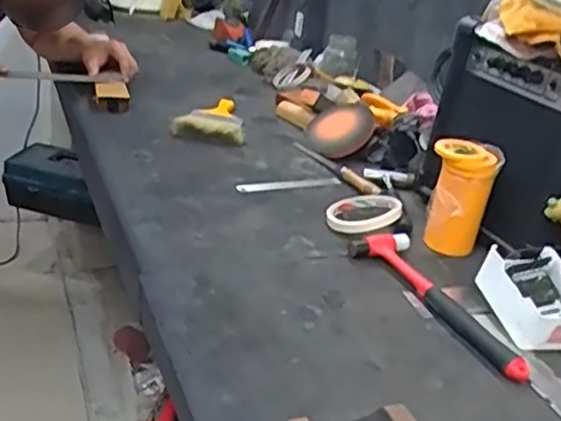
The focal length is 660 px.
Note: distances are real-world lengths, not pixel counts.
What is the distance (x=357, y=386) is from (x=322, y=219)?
31.2 cm

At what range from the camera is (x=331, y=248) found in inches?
32.05

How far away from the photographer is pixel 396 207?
0.875m

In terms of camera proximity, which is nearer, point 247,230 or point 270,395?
point 270,395

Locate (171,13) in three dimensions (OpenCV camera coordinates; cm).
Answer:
(-27.7, -50.0, 167.3)

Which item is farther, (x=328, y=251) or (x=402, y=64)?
(x=402, y=64)

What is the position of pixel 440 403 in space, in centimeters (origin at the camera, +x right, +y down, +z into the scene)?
(13.9, 16.9, 58.8)

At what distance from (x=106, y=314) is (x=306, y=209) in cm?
104.7

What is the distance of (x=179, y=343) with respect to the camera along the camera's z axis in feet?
1.980

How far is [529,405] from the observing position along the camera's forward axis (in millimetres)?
601

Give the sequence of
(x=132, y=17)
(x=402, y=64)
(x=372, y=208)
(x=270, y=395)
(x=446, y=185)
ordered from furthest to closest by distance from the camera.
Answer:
1. (x=132, y=17)
2. (x=402, y=64)
3. (x=372, y=208)
4. (x=446, y=185)
5. (x=270, y=395)

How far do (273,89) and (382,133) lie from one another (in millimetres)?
380

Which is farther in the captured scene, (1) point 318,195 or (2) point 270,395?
(1) point 318,195

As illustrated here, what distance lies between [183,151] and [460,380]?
57.3 centimetres

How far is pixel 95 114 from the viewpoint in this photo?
42.56 inches

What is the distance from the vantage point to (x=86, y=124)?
3.406 ft

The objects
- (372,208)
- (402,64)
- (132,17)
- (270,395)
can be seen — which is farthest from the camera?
(132,17)

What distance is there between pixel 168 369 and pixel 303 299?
17.7 cm

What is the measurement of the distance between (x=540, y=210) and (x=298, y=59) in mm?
742

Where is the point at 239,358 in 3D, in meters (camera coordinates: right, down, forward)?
(-0.038, 0.134, 0.597)

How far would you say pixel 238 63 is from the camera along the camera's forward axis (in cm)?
144.5

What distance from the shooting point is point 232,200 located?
0.881 meters

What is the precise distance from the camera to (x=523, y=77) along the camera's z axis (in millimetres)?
790
